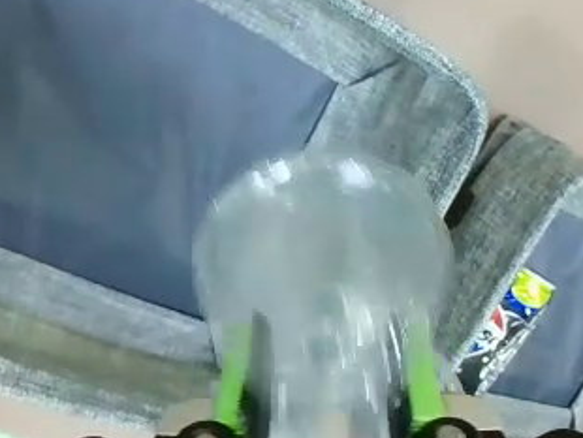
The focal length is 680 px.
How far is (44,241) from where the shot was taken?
348 mm

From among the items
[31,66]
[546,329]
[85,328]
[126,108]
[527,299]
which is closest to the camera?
[31,66]

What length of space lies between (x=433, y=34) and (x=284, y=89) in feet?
0.315

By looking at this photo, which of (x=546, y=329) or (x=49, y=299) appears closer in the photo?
(x=49, y=299)

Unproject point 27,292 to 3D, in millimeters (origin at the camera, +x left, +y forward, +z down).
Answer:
(143, 351, 41)

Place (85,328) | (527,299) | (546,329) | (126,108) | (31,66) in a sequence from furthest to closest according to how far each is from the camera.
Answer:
(546,329) → (527,299) → (85,328) → (126,108) → (31,66)

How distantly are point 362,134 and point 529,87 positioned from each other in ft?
0.418

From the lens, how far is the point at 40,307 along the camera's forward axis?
355mm

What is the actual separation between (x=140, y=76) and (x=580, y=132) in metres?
0.301

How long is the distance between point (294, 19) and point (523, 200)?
16.0 centimetres

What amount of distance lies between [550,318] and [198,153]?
0.312 m

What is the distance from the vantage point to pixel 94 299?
0.368 metres

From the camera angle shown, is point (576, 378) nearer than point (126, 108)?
No

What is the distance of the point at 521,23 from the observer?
0.395m

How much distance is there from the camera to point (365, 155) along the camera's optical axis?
377 mm

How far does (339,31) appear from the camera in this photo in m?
0.340

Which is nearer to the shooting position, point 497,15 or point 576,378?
point 497,15

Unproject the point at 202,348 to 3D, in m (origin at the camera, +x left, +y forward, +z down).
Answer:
(0.053, 0.399, 0.077)

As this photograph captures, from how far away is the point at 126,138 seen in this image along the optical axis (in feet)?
1.119

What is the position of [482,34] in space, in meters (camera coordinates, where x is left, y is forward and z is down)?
(-0.115, 0.390, -0.110)

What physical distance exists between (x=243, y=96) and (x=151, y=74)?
0.165ft

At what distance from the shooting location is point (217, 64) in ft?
1.116

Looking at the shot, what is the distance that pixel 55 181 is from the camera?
338mm
